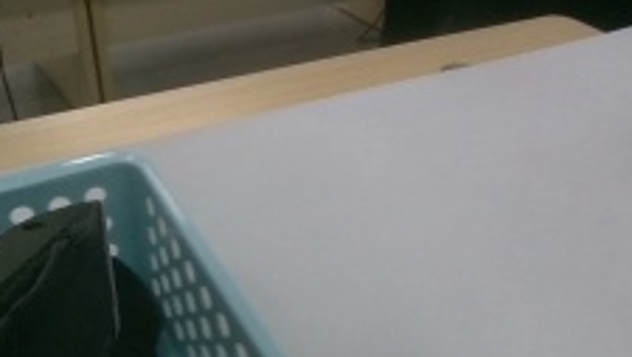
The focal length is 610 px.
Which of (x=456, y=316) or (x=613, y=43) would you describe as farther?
(x=613, y=43)

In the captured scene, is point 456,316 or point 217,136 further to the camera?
point 217,136

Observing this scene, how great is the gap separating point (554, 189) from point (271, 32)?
151.2 centimetres

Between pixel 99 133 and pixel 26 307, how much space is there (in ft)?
1.392

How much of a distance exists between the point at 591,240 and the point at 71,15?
4.408 ft

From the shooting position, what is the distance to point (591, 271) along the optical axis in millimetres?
352

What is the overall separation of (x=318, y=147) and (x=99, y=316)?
356 mm

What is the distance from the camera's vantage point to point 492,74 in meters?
0.564

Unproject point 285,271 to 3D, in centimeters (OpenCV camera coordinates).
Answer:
(-1.7, 5.1, 33.6)

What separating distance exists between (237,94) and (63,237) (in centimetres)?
46.2

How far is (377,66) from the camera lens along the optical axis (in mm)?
603

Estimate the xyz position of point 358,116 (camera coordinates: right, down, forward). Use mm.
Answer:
(34, -49, 481)

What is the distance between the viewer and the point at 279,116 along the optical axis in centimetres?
47.2

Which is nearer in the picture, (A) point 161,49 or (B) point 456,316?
(B) point 456,316

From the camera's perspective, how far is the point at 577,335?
31.0 cm

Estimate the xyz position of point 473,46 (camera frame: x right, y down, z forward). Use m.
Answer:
(0.172, -0.144, 0.660)

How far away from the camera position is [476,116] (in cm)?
49.5

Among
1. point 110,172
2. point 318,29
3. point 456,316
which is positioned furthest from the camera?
point 318,29

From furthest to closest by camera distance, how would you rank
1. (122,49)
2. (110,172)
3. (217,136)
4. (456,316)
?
(122,49)
(217,136)
(456,316)
(110,172)

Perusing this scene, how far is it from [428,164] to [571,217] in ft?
0.336

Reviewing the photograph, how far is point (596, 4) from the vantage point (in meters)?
1.232

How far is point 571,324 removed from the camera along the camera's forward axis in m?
0.316

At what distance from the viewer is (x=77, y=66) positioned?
1.487 meters
